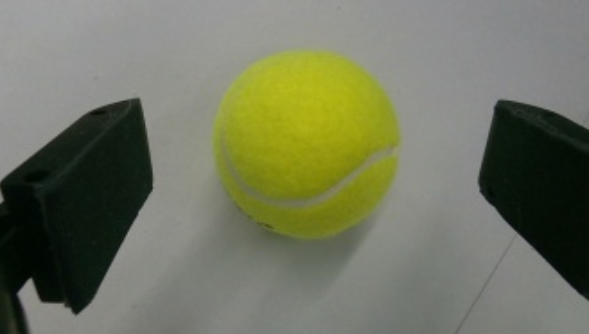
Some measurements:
Is the point at (196, 106) at a shallower depth than the ball near (307, 144)? (Y/N) Answer: N
Tell me the distance between the camera and the point at (392, 304). A rough figure will do. Answer: approx. 159 mm
What's the camera depth reading for the point at (580, 63)? A rough figure will do. Answer: approx. 219 mm
dist the point at (320, 297) to the ball near (307, 144)? A rough figure will do. Answer: approx. 74 mm
Next: the point at (121, 160) or the point at (166, 313), which is closer to the camera? Answer: the point at (121, 160)
Depth of the point at (288, 173) from the viewer? A rough figure will do. Answer: approx. 112 mm
Calculate the distance from the point at (288, 173) to the point at (392, 304). A rough figure will do. Answer: approx. 82 mm
The point at (320, 297): more than 64 mm from the lens or not? (Y/N) Answer: Y
